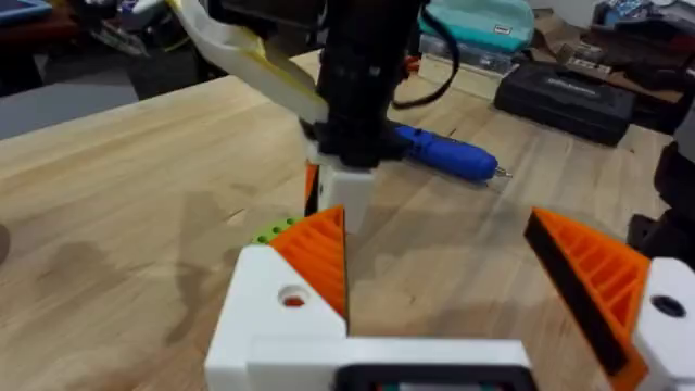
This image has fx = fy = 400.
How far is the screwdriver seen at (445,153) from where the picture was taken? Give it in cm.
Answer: 54.2 cm.
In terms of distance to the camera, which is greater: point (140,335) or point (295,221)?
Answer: Point (295,221).
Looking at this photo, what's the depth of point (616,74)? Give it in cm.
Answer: 99.9 cm.
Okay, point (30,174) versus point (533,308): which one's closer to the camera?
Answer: Point (533,308).
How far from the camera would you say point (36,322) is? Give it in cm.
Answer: 31.2 cm.
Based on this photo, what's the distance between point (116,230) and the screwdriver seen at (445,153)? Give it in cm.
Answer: 40.5 cm.
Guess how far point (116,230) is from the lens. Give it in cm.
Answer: 40.0 cm.
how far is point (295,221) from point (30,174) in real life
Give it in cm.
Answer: 31.2 cm.
